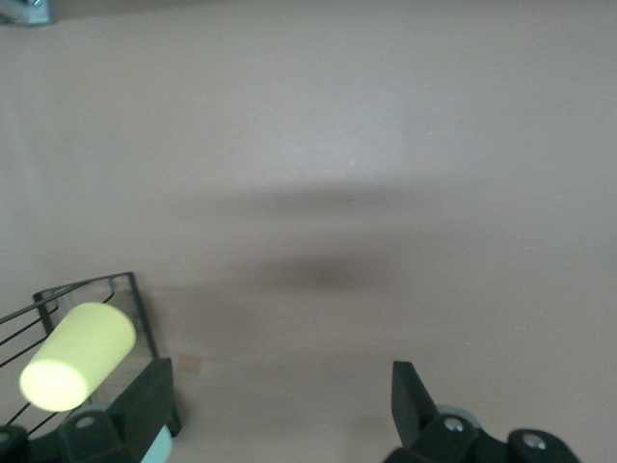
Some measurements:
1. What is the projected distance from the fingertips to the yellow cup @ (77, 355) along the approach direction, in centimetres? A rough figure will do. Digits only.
16
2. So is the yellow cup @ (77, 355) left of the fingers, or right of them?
left
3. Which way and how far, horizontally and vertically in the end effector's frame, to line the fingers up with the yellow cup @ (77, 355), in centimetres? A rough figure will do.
20 left, 7 down
